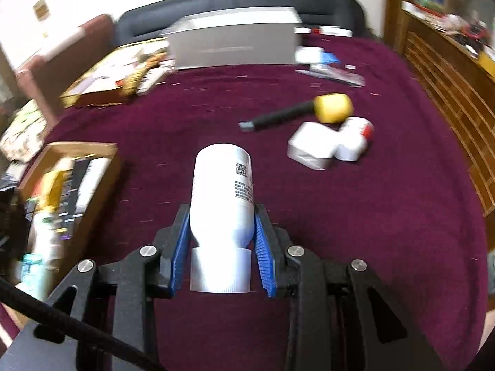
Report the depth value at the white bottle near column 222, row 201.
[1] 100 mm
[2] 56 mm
1
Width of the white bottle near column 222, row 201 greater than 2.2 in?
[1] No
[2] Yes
1
